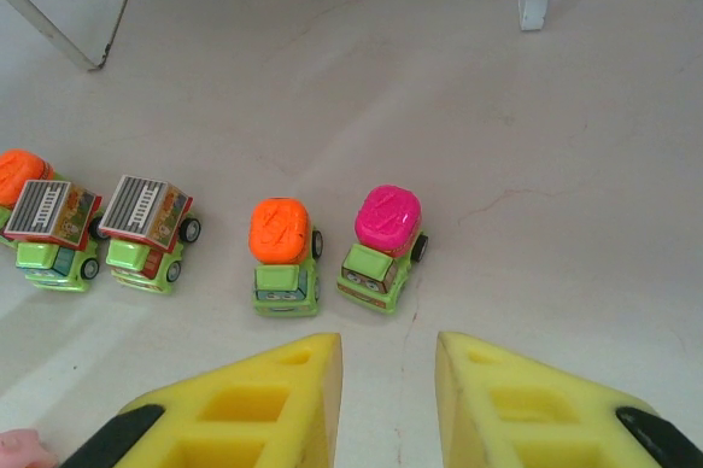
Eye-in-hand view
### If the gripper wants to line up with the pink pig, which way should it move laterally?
left

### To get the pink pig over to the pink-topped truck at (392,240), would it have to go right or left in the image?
right

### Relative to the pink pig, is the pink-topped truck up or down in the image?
up

